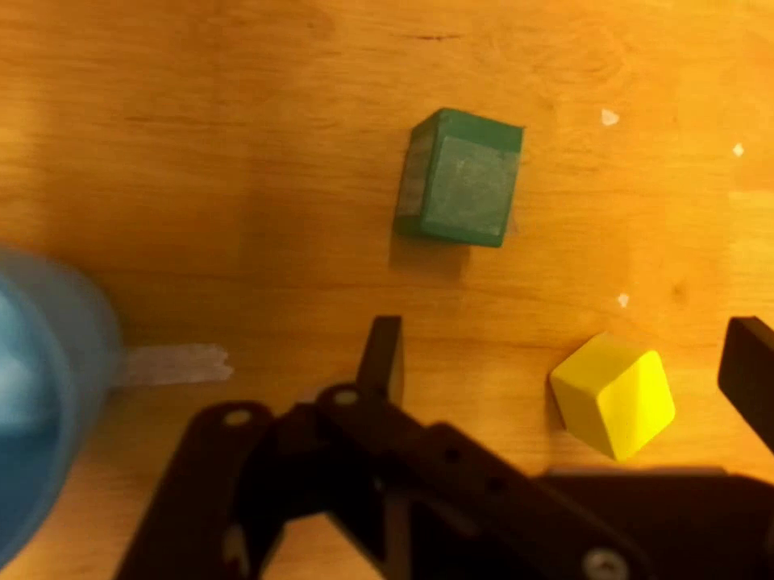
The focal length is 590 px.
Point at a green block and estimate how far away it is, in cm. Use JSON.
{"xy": [471, 182], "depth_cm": 19.1}
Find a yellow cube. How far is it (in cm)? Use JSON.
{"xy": [617, 395], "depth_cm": 21.8}
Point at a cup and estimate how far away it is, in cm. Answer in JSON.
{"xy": [87, 321], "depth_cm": 16.9}
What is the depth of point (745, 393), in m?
0.150
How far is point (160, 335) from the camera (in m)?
0.204
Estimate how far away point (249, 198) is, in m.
0.208
